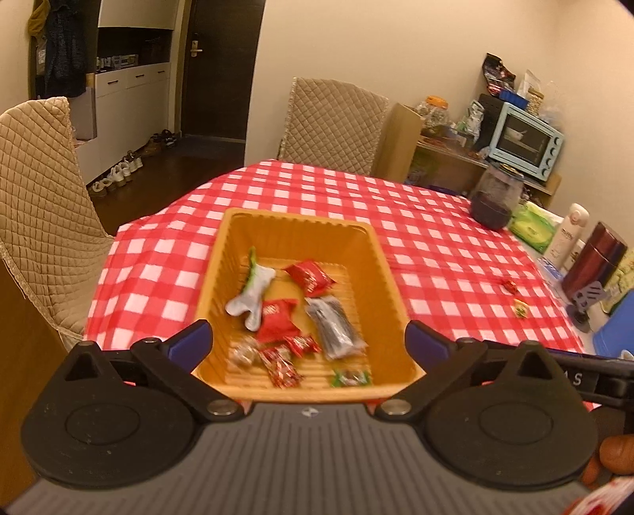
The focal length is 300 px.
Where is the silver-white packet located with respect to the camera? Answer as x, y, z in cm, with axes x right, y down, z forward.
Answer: -6.4, 5.8, 33.8
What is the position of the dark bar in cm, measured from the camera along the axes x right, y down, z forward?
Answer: 2.8, 8.9, 32.2
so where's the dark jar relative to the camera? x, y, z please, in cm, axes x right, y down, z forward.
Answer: 47.4, -13.0, 63.4
